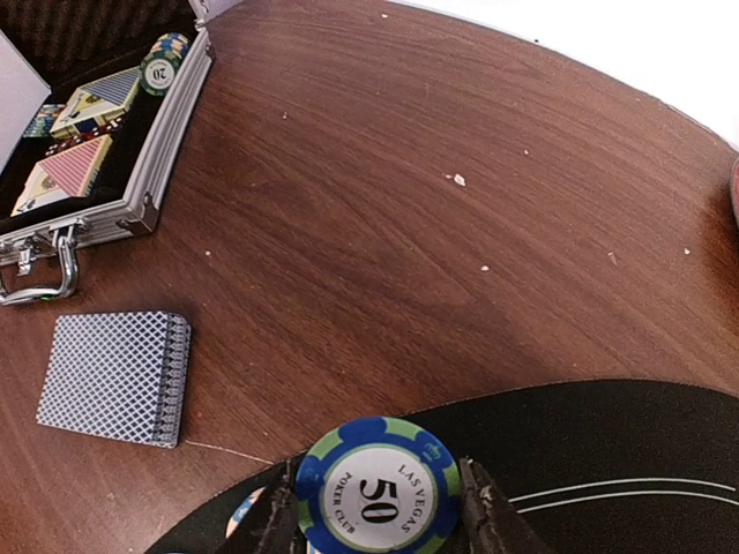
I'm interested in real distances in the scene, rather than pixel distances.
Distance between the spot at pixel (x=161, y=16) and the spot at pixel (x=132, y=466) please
35.8 cm.
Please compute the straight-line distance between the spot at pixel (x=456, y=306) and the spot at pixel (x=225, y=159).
16.9 cm.
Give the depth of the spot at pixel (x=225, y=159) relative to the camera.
23.2 cm.
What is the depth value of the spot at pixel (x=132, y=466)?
14.8 cm.
